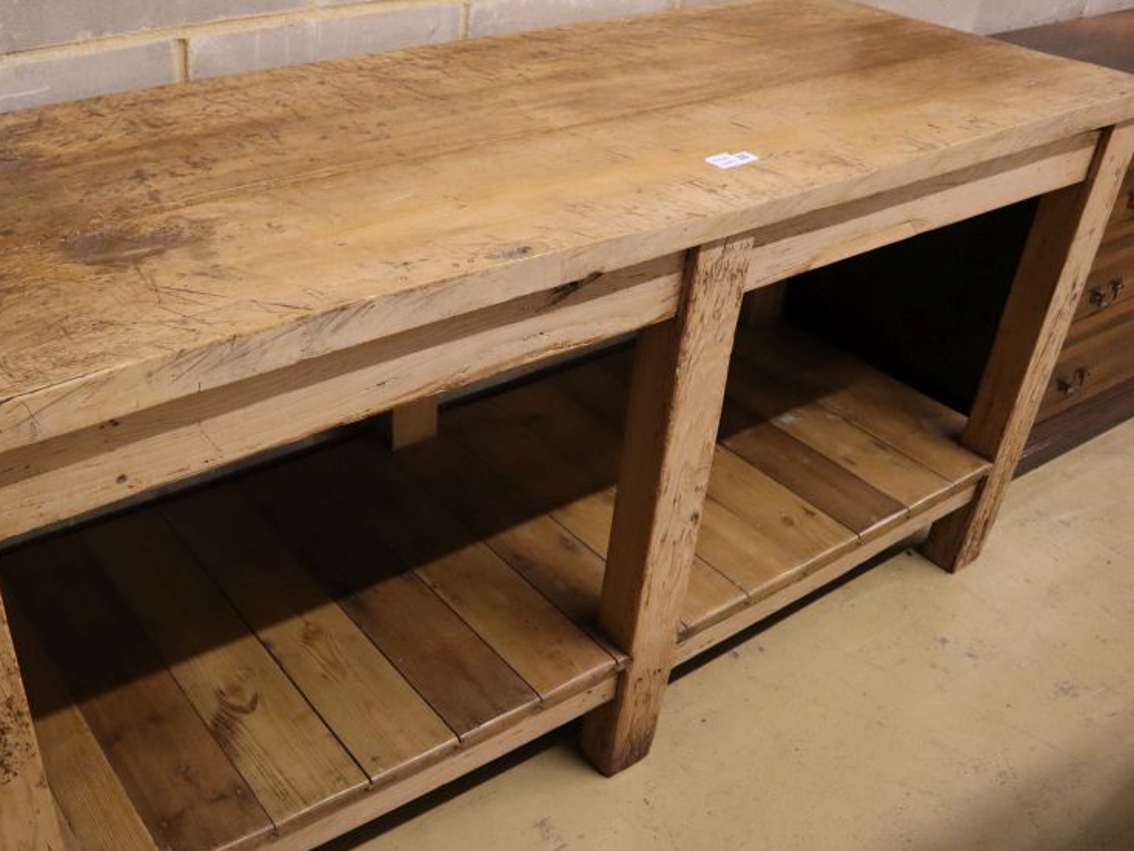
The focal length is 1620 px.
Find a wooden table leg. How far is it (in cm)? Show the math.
Position in the image: (666, 492)
Edges: (610, 774), (717, 242)
Span in the image = sqrt((717 - 610)^2 + (774 - 242)^2) = 543 px
Real span ≈ 71.6 cm
Depth = focal length * real span / span in the image = 1620 * 71.6 / 543 = 213.6 cm
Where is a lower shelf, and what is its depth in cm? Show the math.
Position in the image: (416, 611)
Edges: (46, 750), (948, 410)
Span in the image = sqrt((948 - 46)^2 + (750 - 410)^2) = 964 px
Real span ≈ 140.9 cm
Depth = focal length * real span / span in the image = 1620 * 140.9 / 964 = 236.8 cm
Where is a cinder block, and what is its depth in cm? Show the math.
Position in the image: (322, 40)
Edges: (193, 59), (461, 19)
Span in the image = sqrt((461 - 193)^2 + (59 - 19)^2) = 271 px
Real span ≈ 39.1 cm
Depth = focal length * real span / span in the image = 1620 * 39.1 / 271 = 233.7 cm
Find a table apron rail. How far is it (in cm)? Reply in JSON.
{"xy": [459, 349], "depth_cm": 183.0}
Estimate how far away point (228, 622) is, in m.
2.323
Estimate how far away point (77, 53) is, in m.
2.145
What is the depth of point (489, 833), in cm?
235.3
